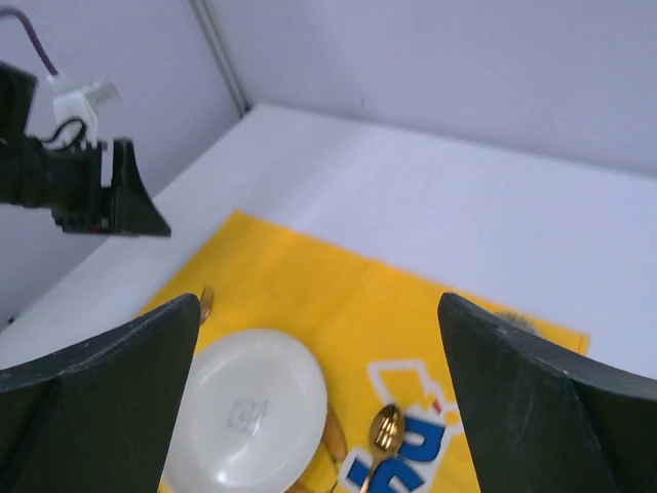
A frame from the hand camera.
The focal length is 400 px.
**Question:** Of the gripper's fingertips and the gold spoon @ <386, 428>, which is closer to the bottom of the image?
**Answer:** the gold spoon @ <386, 428>

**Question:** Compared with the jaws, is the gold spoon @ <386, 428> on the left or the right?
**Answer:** right

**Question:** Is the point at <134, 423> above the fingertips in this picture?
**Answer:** no

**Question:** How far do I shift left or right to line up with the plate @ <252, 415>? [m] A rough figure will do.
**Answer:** left by 0.08 metres

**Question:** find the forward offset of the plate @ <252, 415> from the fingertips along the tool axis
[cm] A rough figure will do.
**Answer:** approx. 7 centimetres

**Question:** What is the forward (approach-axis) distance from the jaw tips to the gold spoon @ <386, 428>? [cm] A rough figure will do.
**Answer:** approx. 4 centimetres

